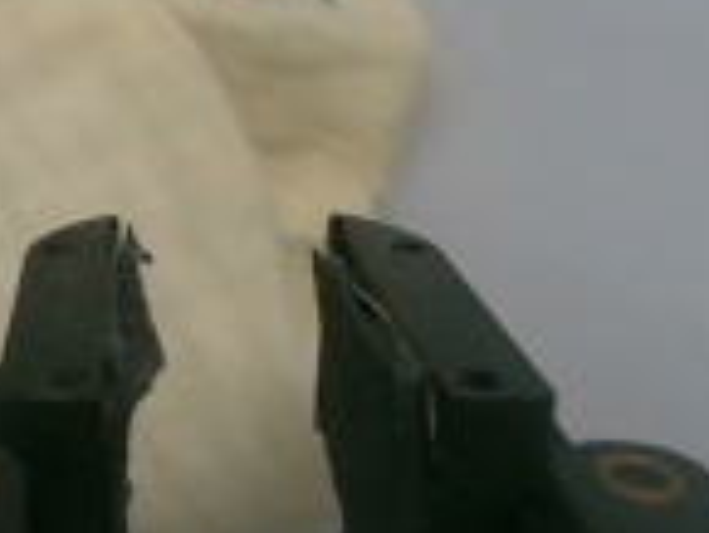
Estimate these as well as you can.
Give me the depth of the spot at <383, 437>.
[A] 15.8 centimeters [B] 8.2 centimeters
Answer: [B] 8.2 centimeters
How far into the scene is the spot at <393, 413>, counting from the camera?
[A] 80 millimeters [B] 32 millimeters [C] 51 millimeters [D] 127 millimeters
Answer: [A] 80 millimeters
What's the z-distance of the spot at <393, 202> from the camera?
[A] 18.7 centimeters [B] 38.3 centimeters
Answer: [A] 18.7 centimeters
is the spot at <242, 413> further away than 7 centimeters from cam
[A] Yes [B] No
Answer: [A] Yes
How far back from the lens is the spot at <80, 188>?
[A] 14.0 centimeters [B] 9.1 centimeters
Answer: [A] 14.0 centimeters
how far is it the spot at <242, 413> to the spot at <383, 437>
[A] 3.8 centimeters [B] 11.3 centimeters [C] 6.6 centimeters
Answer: [A] 3.8 centimeters
